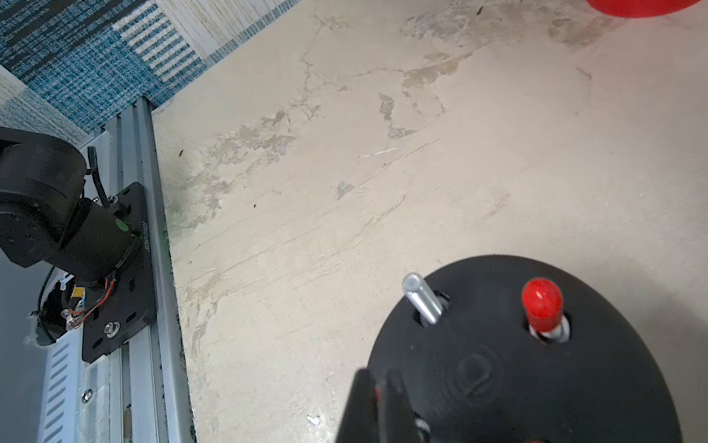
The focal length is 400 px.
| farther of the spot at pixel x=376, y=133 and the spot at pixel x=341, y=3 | the spot at pixel x=341, y=3 |
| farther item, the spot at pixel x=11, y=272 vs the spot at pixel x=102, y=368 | the spot at pixel x=11, y=272 |
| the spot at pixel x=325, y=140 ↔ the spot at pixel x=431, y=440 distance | 12.4 in |
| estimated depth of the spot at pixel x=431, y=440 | 5.2 in |
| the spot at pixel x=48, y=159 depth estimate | 14.0 in |
